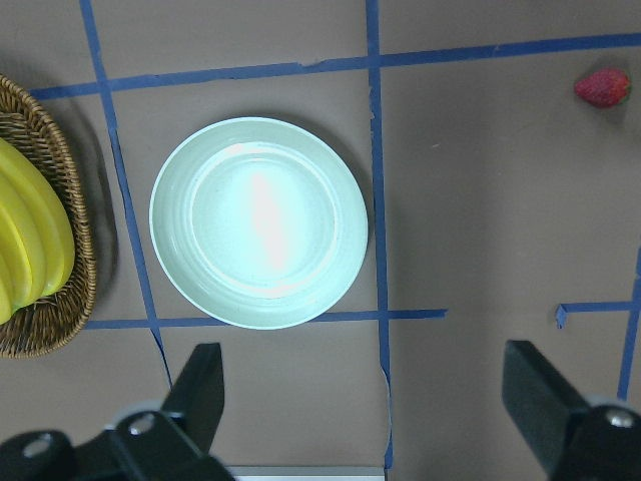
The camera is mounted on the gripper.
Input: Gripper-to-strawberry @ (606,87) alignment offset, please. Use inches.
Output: right by 7.8 in; up by 4.4 in
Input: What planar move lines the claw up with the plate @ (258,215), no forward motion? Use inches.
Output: left by 3.2 in; up by 0.1 in
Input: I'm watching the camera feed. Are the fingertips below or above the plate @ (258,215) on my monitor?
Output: below
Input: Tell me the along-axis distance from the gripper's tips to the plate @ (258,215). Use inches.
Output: roughly 10.9 in
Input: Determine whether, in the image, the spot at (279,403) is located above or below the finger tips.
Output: below
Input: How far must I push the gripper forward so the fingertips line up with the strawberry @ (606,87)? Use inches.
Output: roughly 9.1 in
